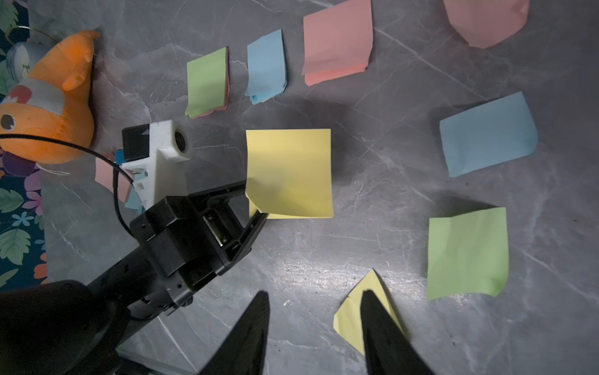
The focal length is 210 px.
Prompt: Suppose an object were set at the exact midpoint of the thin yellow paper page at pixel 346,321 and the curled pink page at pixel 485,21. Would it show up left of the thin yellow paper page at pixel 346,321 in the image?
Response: No.

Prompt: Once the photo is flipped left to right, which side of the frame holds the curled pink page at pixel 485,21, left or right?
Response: Left.

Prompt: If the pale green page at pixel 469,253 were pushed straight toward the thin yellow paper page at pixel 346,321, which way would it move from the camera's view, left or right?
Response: Left.

